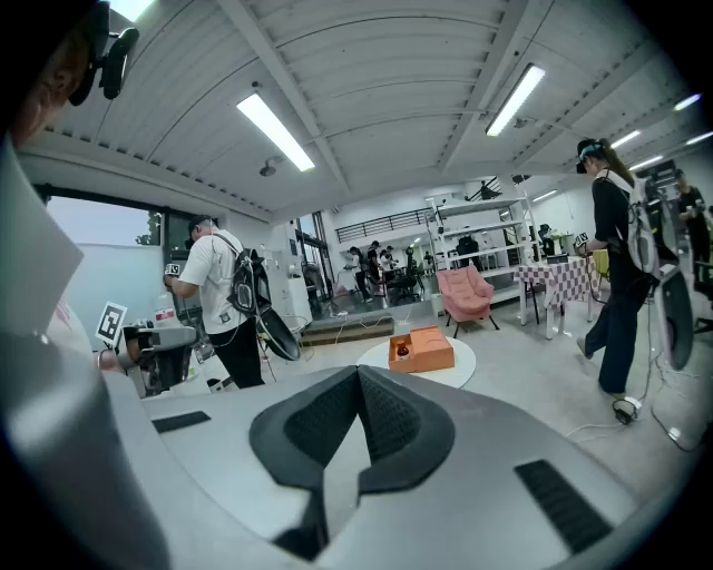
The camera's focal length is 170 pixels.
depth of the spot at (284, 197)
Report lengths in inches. Maybe 129.9 inches.
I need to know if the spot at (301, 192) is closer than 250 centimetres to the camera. no
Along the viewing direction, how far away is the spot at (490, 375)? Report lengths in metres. 1.175 metres, roughly.
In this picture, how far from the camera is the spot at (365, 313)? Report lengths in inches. That's 142.4 inches.
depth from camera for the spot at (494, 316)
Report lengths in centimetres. That's 230.9 centimetres.
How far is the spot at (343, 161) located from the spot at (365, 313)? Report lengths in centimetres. Around 299.9 centimetres.
